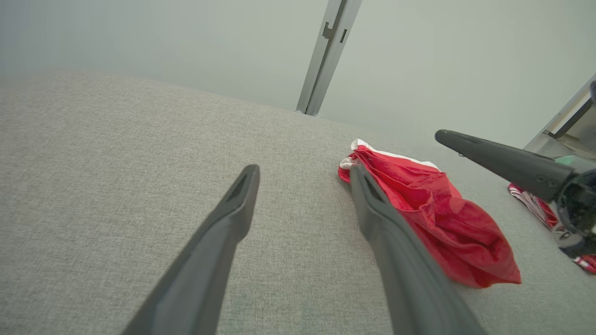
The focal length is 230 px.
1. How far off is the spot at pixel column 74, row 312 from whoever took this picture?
Approx. 127 millimetres
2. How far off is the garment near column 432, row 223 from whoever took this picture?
Approx. 206 millimetres
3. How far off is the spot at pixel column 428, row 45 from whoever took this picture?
Approx. 652 millimetres
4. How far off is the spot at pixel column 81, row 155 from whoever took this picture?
Approx. 210 millimetres
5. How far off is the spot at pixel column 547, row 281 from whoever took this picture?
Approx. 261 millimetres
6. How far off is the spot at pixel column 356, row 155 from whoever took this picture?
Approx. 272 millimetres
